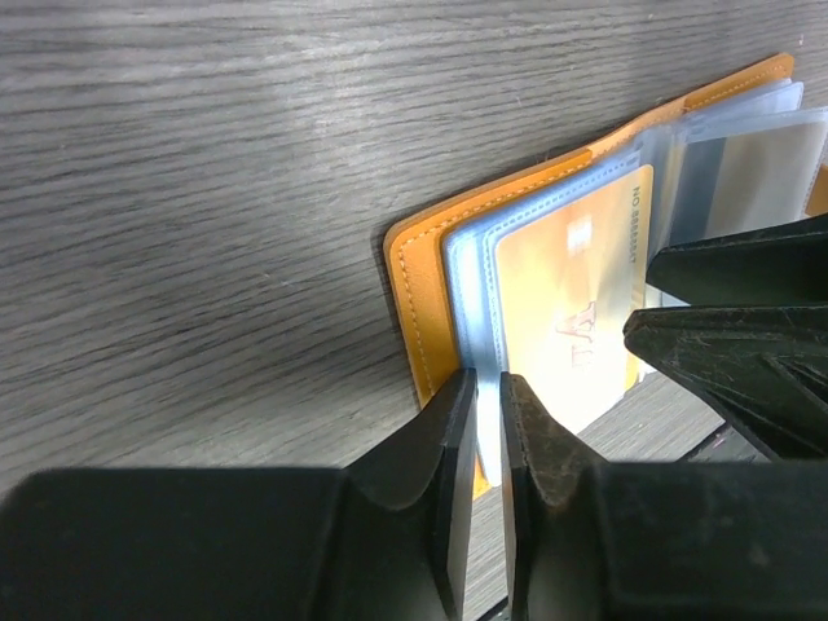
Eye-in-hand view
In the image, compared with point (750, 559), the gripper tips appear higher.
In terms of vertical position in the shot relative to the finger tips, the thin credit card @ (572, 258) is further up.
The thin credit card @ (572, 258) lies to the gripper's right.
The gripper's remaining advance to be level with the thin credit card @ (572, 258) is 2.5cm.
